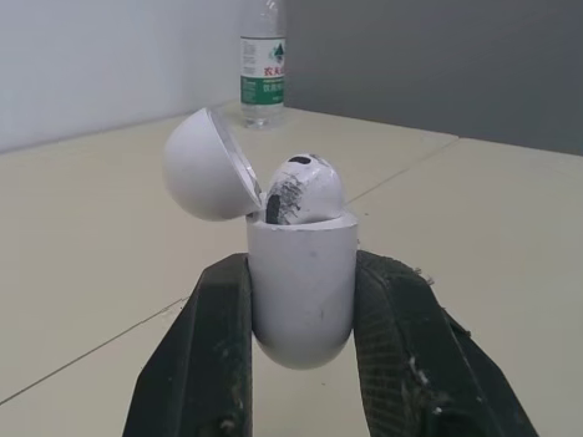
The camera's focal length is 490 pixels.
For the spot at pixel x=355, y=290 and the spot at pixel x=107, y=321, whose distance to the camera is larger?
The spot at pixel x=107, y=321.
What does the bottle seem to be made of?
The bottle seems to be made of clear plastic.
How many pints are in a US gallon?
There are 8 pints in a US gallon.
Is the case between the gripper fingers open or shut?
The case is open, with its lid tilted back.
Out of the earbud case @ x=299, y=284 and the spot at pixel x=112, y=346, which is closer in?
The earbud case @ x=299, y=284.
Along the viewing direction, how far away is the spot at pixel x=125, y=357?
0.252 m.
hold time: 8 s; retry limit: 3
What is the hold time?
8 seconds.
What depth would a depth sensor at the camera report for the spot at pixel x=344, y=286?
0.085 m.
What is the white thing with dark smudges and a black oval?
A wireless earbud.
